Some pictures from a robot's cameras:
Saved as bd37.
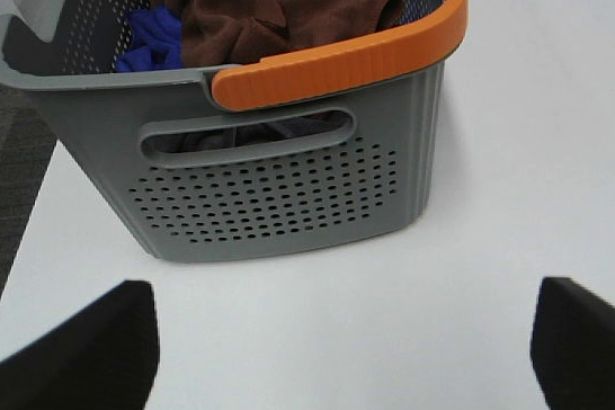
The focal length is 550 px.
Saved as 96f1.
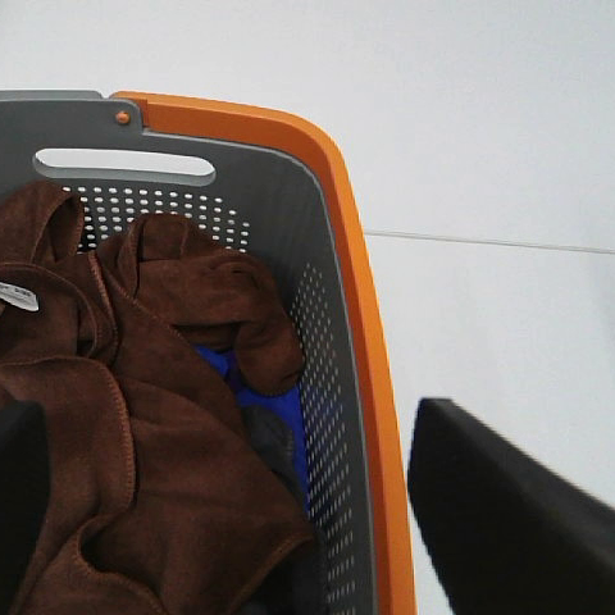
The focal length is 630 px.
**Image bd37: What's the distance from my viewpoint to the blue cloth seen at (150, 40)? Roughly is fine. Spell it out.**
forty-eight centimetres

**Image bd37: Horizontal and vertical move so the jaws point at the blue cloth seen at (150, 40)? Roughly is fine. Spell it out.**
left: sixteen centimetres, up: one centimetre

